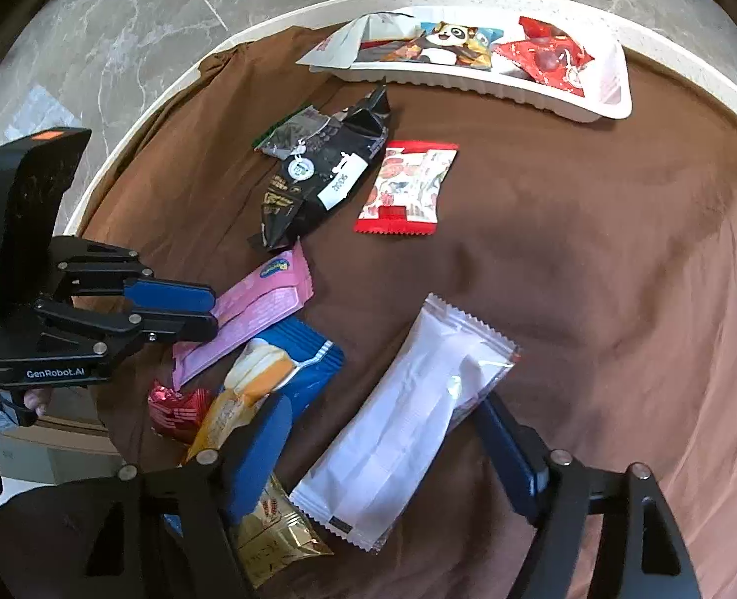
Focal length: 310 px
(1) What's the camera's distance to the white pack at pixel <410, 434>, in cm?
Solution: 10.7 centimeters
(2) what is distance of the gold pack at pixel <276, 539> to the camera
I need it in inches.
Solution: 4.3 inches
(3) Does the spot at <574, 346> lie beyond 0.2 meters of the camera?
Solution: No
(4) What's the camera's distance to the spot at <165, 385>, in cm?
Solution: 17.9 centimeters
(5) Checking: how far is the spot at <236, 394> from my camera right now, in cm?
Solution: 13.2 centimeters
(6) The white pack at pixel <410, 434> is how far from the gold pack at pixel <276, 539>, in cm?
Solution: 8.7 centimeters
